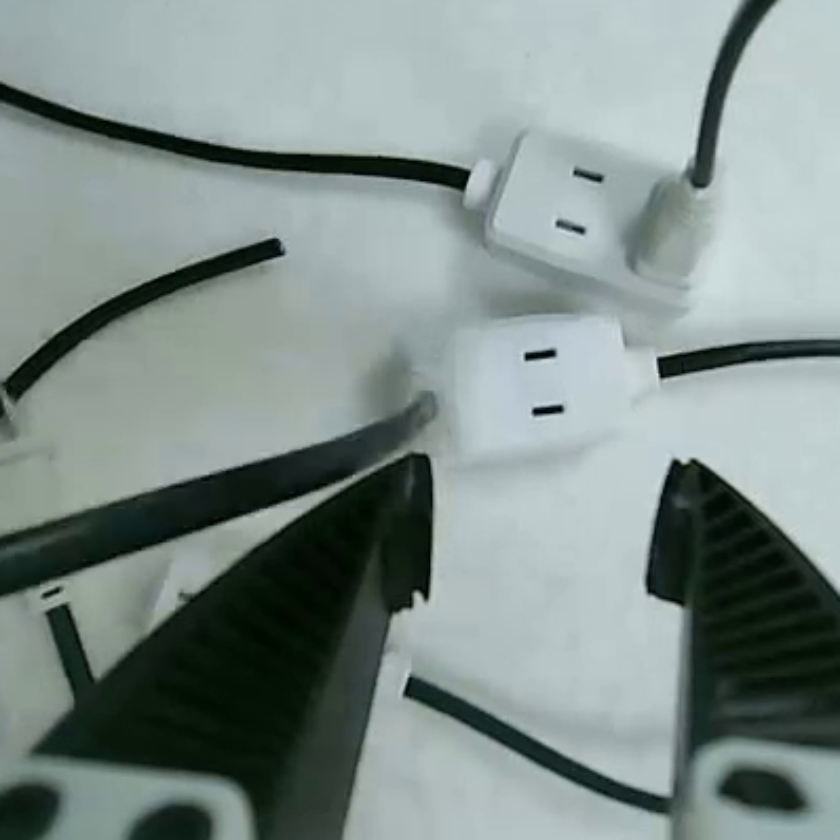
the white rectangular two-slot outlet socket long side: 4.9 cm
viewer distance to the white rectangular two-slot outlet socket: 20.0 cm
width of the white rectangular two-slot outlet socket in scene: 2.9 cm
